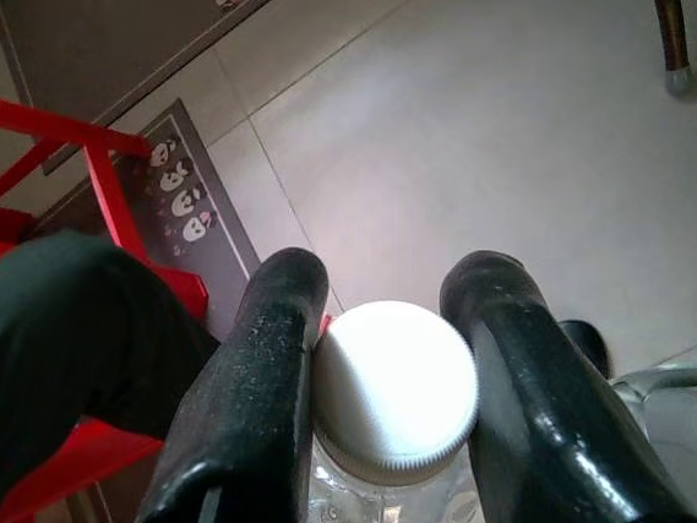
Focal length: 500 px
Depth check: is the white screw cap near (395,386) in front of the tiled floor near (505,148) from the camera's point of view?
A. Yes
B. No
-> A.
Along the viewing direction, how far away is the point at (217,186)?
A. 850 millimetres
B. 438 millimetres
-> A.
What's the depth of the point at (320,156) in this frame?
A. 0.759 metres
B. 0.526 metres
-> A.
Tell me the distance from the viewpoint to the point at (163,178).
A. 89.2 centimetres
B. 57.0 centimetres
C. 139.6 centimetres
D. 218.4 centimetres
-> A.
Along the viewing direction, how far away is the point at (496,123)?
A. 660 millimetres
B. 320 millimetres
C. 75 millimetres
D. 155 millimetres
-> A.
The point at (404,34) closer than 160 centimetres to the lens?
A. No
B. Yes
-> B.
